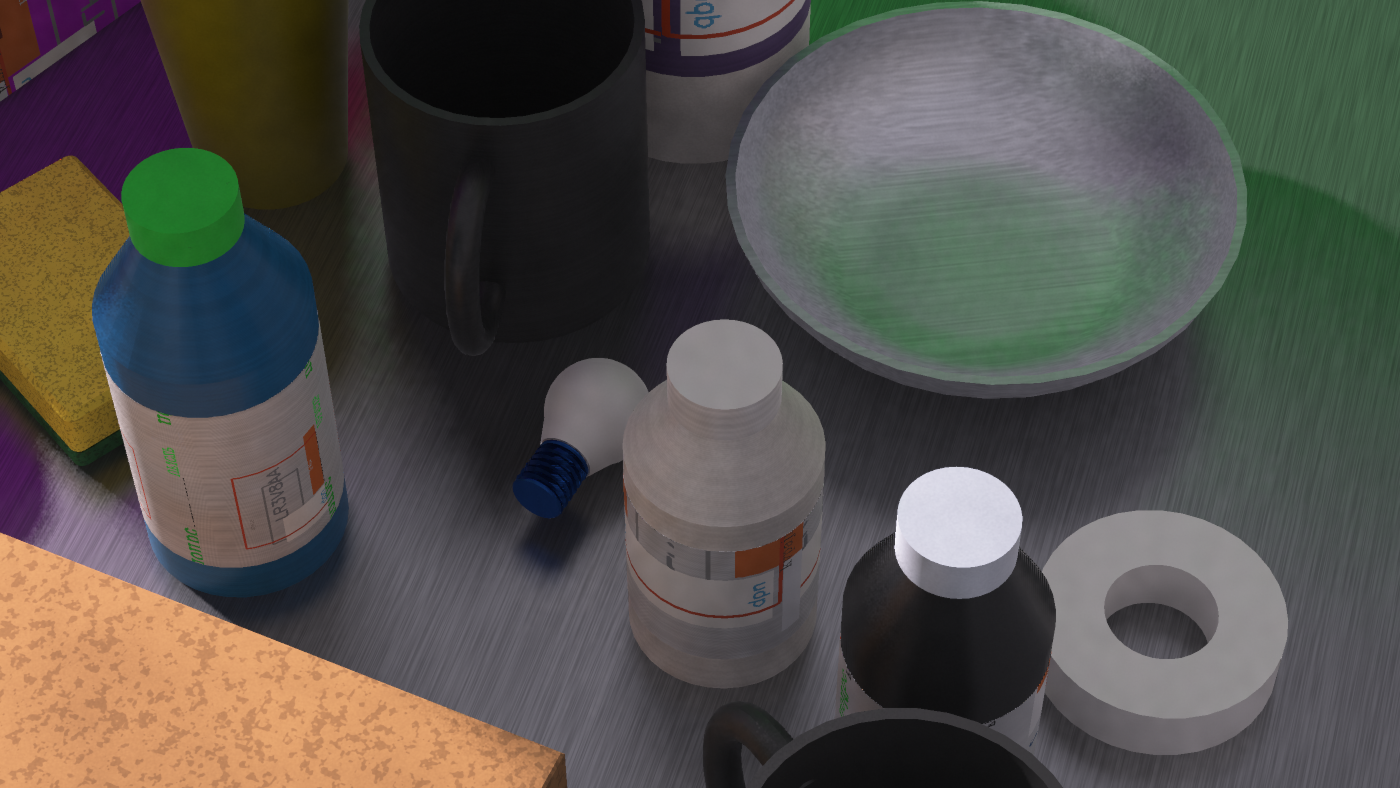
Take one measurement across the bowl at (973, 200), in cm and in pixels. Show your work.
Real span ≈ 15.8 cm
Edge pixels: (727, 200), (1246, 200)
Span in pixels = 1246 - 727 = 519 px
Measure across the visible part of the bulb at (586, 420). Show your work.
Real span ≈ 5.1 cm
Edge pixels: (549, 517), (610, 359)
Span in pixels = √((610 - 549)² + (517 - 359)²) = 169 px
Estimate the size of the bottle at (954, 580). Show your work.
Real span ≈ 6.1 cm
Edge pixels: (932, 710), (973, 469)
Span in pixels = √((973 - 932)² + (710 - 469)²) = 244 px
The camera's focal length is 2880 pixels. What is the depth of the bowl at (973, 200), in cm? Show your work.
Distance = focal length × real span / span in pixels = 2880 × 15.8 / 519 = 87.7 cm
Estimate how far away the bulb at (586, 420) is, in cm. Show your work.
Distance = focal length × real span / span in pixels = 2880 × 5.1 / 169 = 86.9 cm
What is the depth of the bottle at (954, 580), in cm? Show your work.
Distance = focal length × real span / span in pixels = 2880 × 6.1 / 244 = 72.0 cm
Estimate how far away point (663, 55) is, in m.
0.90
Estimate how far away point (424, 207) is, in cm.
85.4
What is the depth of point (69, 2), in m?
0.96
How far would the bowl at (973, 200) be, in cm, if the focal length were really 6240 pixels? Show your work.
Distance = focal length × real span / span in pixels = 6240 × 15.8 / 519 = 190.0 cm
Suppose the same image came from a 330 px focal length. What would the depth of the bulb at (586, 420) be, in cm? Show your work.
Distance = focal length × real span / span in pixels = 330 × 5.1 / 169 = 10.0 cm
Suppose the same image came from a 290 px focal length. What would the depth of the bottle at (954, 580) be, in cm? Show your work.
Distance = focal length × real span / span in pixels = 290 × 6.1 / 244 = 7.2 cm
